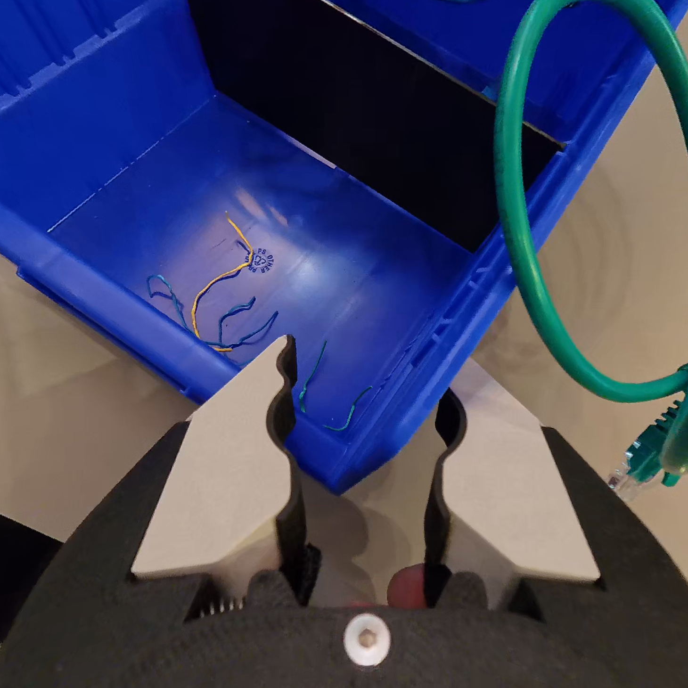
Of the two, the spot at (136, 322) and the spot at (554, 479), the farther is the spot at (136, 322).
The z-distance from the camera to the spot at (80, 158) is 20.5 cm.
Relative to the camera, the spot at (638, 487) sits at a depth of 15.6 cm.
The spot at (196, 167) is more remote from the camera than the spot at (487, 413) by 13.5 cm.
The direct distance between the spot at (106, 201) and the spot at (136, 322) works out to 11.2 cm.
Taking depth into account, the spot at (80, 158) and the spot at (554, 479) are 24.6 cm apart.
